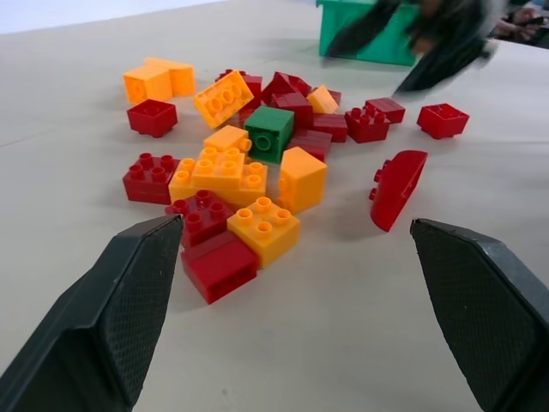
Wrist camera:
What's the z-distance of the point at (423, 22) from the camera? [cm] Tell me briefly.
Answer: Depth: 25.1 centimetres.
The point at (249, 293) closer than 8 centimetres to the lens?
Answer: Nope.
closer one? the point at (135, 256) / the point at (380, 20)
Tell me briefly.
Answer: The closer one is the point at (135, 256).
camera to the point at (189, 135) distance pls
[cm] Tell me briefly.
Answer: Estimated at 29.8 centimetres.
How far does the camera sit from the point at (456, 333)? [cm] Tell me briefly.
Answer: Around 7.7 centimetres.
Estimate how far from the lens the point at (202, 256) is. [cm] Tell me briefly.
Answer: Somewhere near 16.8 centimetres.
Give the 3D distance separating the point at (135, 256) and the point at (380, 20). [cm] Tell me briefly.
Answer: Just about 29.7 centimetres.
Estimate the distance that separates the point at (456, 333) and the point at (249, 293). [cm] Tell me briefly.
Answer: It's about 11.1 centimetres.
